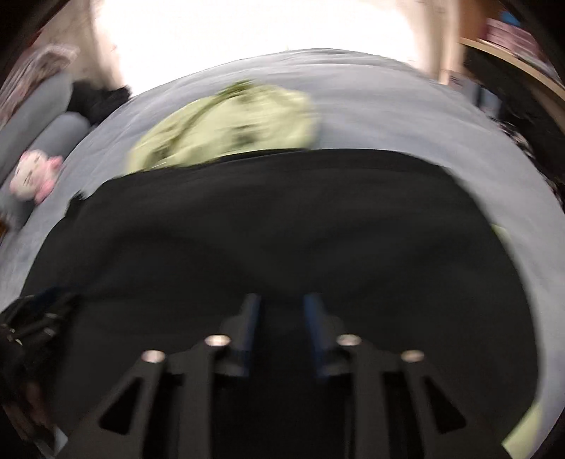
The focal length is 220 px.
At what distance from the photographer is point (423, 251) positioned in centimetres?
12.4

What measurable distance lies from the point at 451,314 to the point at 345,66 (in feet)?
2.173

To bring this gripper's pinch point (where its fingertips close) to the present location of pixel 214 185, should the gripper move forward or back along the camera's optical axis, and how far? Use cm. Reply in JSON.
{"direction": "forward", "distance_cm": 3.6}

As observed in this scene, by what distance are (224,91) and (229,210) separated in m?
0.324

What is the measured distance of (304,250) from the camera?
0.436 feet

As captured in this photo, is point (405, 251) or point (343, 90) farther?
point (343, 90)

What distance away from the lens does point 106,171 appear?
29.5cm

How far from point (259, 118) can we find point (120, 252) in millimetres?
222

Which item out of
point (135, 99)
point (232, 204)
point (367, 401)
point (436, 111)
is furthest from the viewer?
point (135, 99)

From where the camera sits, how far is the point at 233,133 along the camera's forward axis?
0.233 meters

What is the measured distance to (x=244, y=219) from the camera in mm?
146

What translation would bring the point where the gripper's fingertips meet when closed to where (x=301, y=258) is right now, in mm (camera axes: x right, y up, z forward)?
(10, 27, 2)

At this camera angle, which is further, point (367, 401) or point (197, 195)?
point (197, 195)

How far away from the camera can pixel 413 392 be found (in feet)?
0.149

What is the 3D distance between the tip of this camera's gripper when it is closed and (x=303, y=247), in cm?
3.6

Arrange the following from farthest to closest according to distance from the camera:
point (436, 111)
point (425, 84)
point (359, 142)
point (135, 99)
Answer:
1. point (135, 99)
2. point (425, 84)
3. point (436, 111)
4. point (359, 142)

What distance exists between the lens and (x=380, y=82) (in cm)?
35.7

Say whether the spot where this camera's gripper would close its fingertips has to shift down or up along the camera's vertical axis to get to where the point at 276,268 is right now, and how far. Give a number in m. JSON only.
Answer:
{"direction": "up", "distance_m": 0.022}

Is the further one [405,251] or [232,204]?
[232,204]

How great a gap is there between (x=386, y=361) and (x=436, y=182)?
0.560ft

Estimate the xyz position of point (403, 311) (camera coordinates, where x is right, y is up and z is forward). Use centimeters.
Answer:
(7.0, -4.0, 10.7)

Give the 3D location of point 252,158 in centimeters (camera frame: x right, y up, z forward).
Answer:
(-2.8, 7.8, 18.5)

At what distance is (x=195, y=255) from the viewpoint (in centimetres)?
13.6

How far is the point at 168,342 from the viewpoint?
104 mm

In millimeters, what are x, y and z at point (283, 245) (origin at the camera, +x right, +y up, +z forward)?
(0, -1, 135)

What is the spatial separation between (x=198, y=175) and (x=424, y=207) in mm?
193
